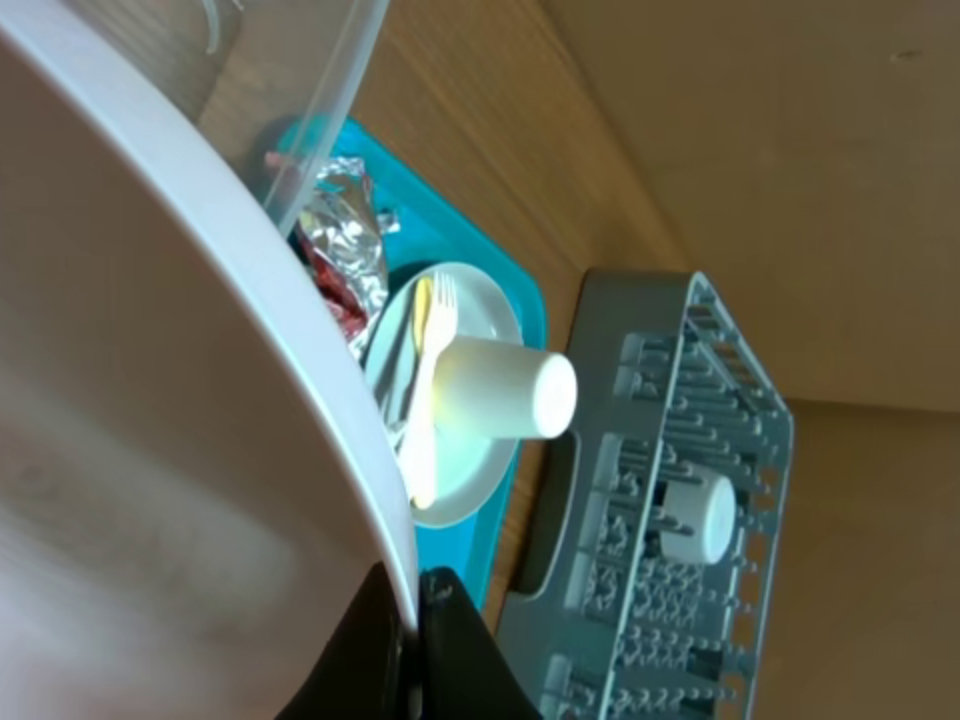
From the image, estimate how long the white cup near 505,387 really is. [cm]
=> 9.7
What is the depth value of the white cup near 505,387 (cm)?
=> 43.0
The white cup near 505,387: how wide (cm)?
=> 6.3
